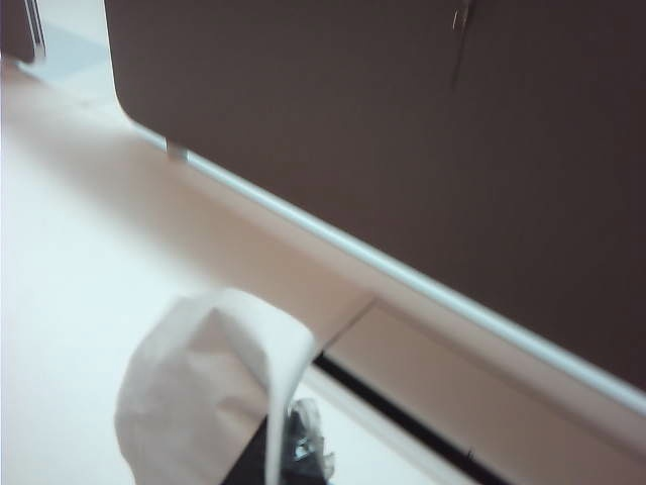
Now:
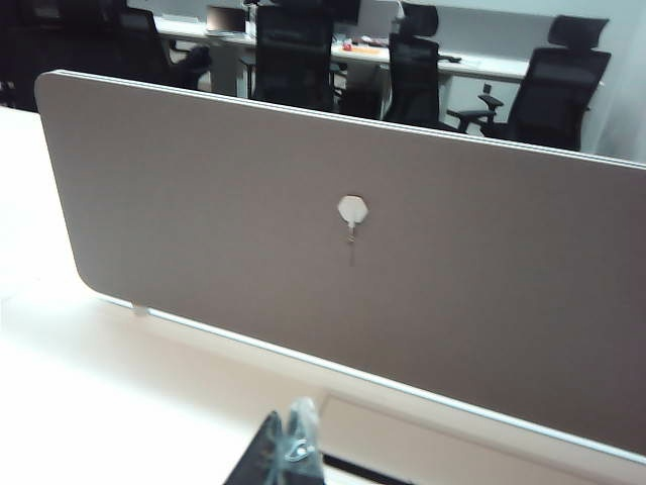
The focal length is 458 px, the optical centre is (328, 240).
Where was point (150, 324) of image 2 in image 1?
[184, 172]
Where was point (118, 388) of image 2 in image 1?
[112, 220]
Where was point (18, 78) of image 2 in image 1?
out of view
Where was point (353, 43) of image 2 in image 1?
out of view
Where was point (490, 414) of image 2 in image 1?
[622, 394]
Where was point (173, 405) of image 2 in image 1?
[167, 254]
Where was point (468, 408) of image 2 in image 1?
[587, 376]
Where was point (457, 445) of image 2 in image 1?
[559, 420]
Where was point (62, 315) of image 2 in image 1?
[90, 141]
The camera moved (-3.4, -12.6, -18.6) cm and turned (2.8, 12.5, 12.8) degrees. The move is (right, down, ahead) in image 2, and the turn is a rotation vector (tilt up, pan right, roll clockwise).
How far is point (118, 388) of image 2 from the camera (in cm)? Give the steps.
Match in image 1: (112, 220)
Lens distortion: small
With the camera's turn undone = (112, 220) rotated by (-2.8, -12.5, -12.8) degrees = (-23, 309)
Shift in x = -23 - 118 = -141 px
Pixels from centre = -23 - 328 = -351 px
Depth = (focal length × move right - pixels from centre × move ahead) / shift = (458 × (-3.4) - (-351) × (-18.6)) / (-141) = (-1557.2 - 6528.6) / (-141) = -8085.8 / (-141) = 57.3 cm
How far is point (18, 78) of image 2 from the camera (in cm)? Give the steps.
Match in image 1: out of view, so can't triangulate
Depth by eye ≈ 199.1 cm
